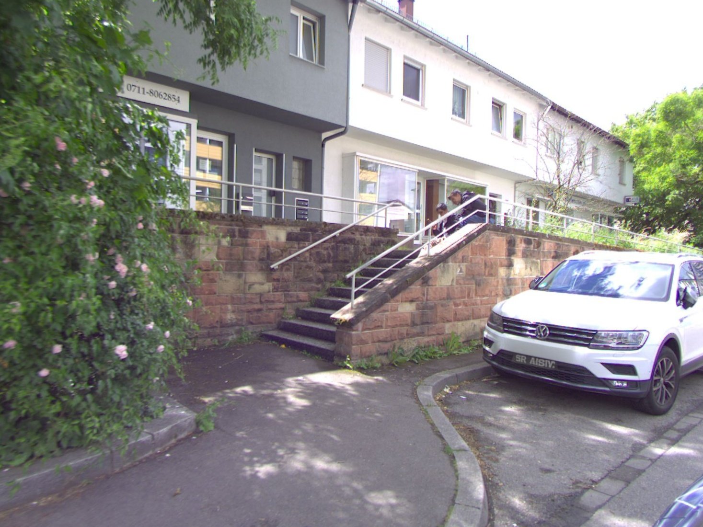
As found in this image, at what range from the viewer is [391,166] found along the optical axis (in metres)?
14.7

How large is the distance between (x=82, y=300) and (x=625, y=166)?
1245 inches

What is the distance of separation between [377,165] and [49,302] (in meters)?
12.8

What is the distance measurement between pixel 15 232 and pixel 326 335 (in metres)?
4.53

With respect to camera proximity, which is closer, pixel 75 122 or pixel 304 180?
pixel 75 122

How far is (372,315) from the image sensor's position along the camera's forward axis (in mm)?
5797

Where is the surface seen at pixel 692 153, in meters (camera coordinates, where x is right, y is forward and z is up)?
(15.20, 22.88, 4.75)

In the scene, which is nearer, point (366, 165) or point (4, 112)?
point (4, 112)

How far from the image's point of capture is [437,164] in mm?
16829

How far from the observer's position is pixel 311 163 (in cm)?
1257

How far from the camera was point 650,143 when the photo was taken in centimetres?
2608

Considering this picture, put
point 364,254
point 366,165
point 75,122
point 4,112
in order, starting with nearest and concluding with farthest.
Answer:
1. point 4,112
2. point 75,122
3. point 364,254
4. point 366,165

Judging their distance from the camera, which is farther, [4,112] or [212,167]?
[212,167]

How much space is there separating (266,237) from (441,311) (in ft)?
9.04

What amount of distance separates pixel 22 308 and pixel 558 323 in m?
4.85

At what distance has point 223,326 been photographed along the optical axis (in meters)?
6.68

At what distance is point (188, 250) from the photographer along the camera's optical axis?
6.27m

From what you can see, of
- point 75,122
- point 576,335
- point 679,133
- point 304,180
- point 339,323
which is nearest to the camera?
point 75,122

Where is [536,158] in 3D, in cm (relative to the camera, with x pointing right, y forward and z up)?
(752, 2028, 415)

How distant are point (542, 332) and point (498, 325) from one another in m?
0.84

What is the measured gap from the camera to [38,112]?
239cm

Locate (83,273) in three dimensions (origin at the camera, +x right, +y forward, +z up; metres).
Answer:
(-1.60, 2.70, -0.06)

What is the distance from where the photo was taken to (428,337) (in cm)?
667
